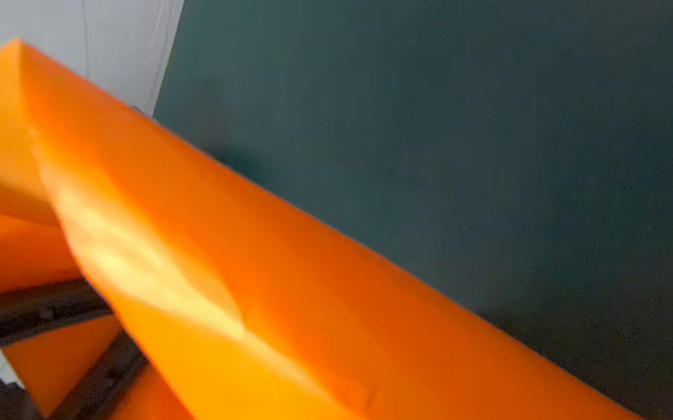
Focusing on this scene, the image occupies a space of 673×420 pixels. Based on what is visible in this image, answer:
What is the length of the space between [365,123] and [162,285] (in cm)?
23.8

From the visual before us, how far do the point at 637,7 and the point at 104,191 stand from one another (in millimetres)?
207

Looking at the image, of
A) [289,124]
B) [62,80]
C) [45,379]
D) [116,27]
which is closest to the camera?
[62,80]

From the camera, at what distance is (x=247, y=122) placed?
44.2 cm

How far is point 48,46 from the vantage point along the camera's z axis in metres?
0.579

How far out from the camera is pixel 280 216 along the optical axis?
0.108 meters

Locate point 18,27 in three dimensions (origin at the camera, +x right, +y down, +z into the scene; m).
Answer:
(-0.292, -0.160, 0.564)

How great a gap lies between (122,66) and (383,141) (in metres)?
0.413

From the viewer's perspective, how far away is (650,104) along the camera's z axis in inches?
7.28

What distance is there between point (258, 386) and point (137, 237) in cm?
3.4

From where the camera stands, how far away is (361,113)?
0.327 metres

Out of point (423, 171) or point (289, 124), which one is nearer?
point (423, 171)

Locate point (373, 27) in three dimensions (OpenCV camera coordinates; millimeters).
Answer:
(27, -110, 335)

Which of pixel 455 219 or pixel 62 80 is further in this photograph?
pixel 455 219

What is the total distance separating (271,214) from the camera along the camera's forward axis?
108mm

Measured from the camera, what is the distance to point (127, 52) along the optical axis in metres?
0.615

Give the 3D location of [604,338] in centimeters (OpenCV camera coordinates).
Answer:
(10.6, 4.8, 18.1)

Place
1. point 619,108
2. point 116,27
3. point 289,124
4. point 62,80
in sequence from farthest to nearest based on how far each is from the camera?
point 116,27 → point 289,124 → point 619,108 → point 62,80

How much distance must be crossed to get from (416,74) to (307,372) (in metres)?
0.236

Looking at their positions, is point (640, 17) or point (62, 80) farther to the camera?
point (640, 17)

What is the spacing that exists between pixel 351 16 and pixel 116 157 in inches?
10.93

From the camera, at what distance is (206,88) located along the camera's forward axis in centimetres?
51.5

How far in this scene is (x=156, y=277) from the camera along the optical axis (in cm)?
9.9
